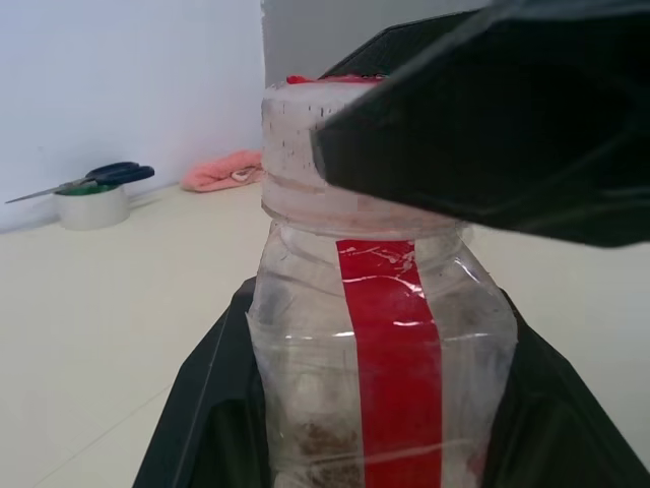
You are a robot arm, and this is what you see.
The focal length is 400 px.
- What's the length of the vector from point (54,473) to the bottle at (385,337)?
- 9.1 in
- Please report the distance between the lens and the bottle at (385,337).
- 2.2 in
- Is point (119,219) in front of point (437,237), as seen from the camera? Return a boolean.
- false
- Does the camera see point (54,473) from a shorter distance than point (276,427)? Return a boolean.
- false
